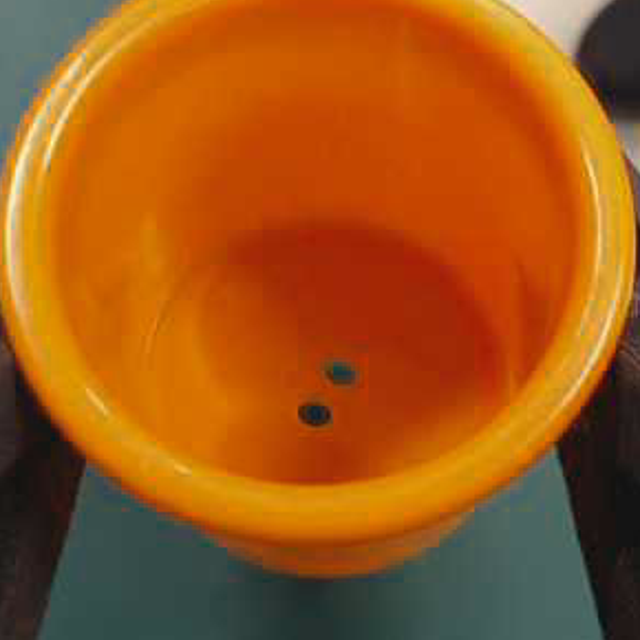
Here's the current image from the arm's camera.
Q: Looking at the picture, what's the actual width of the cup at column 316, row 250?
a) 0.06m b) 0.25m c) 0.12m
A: a
